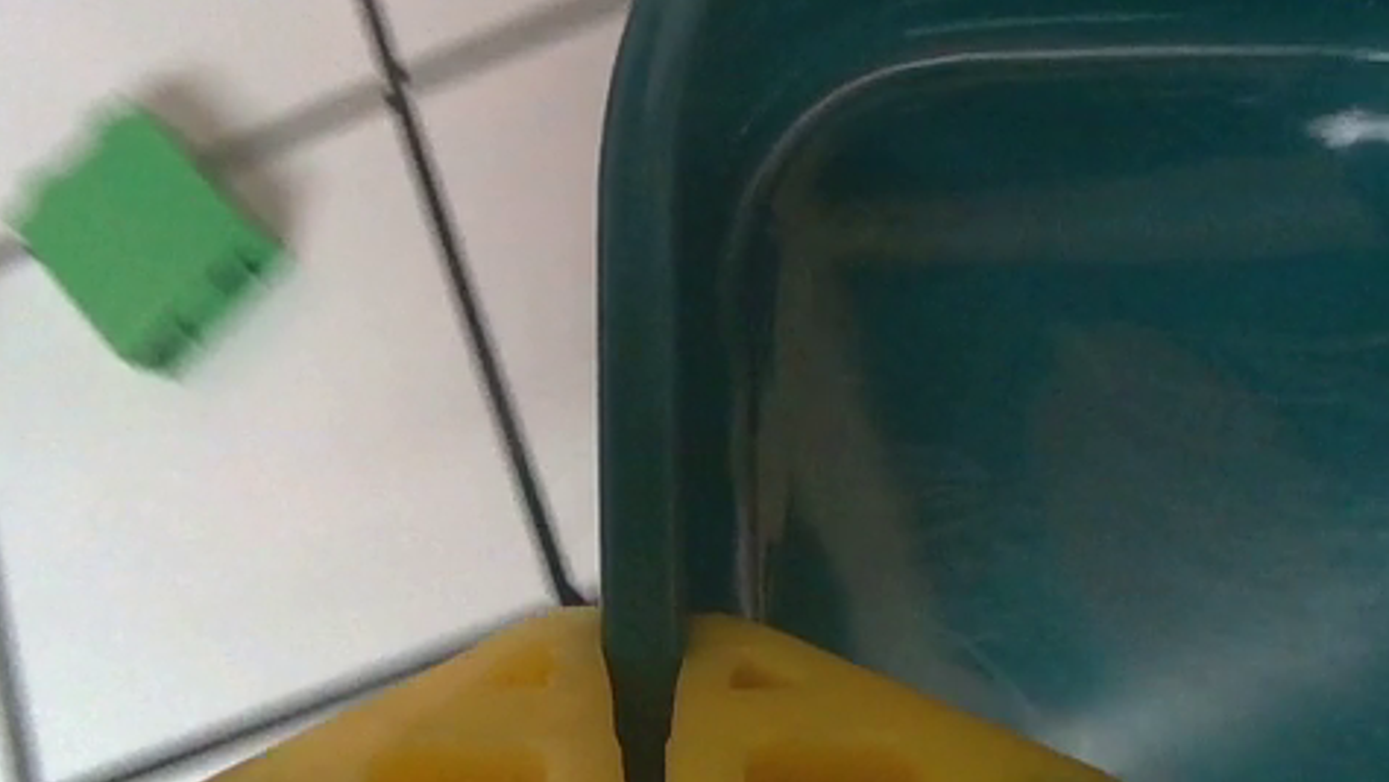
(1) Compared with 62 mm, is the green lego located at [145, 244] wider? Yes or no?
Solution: No.
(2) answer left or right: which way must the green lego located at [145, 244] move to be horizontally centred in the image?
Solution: Right.
